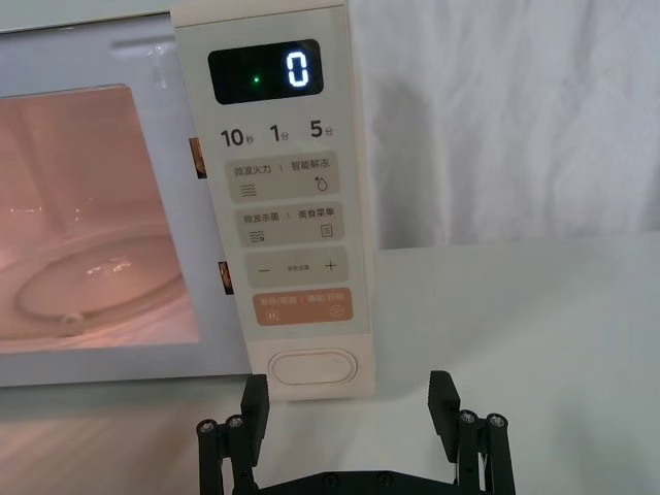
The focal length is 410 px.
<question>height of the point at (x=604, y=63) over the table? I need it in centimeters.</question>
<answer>It's 18.9 centimetres up.</answer>
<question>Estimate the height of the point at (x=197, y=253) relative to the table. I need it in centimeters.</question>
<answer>It's 12.9 centimetres up.</answer>
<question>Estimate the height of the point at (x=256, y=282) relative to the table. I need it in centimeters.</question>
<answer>It's 10.9 centimetres up.</answer>
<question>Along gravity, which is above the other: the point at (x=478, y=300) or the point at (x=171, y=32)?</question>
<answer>The point at (x=171, y=32) is higher.</answer>
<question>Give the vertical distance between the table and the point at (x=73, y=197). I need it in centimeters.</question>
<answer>Its height is 8.9 centimetres.</answer>
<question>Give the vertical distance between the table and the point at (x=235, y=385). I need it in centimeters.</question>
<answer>It's 0.0 centimetres up.</answer>
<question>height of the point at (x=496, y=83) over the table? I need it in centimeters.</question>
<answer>It's 17.7 centimetres up.</answer>
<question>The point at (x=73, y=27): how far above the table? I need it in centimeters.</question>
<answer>It's 24.8 centimetres up.</answer>
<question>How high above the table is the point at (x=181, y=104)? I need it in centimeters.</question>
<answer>Its height is 21.0 centimetres.</answer>
